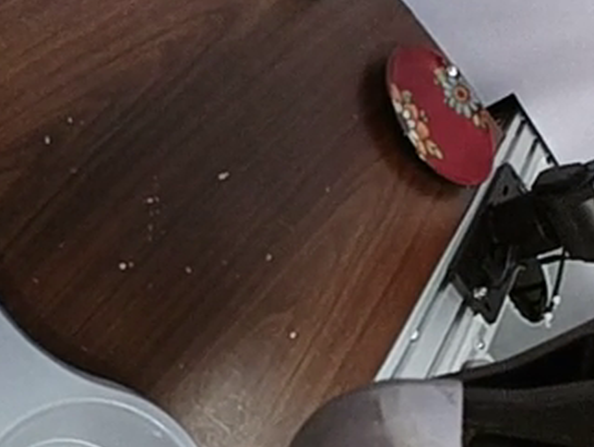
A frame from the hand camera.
[request] Quick one: depth of the brown table at pixel <124, 56>? [cm]
[reply] 41.2
[request] Compare point <419, 4> with point <371, 313>: which one is closer to the camera?
[reply] point <371, 313>
[request] What's the camera's distance to point <355, 276>? [cm]
[reply] 47.0
[request] From the camera, how far is point <535, 250>? [cm]
[reply] 56.1
[request] Distance of point <412, 300> from the lens? [cm]
[reply] 50.2
[request] I'd like the distance from the camera to point <403, 307>. [cm]
[reply] 49.2
[request] Distance of point <342, 48> from the lens? [cm]
[reply] 56.4
[request] How far is the brown table at pixel <124, 56> to point <371, 313>? [cm]
[reply] 26.2
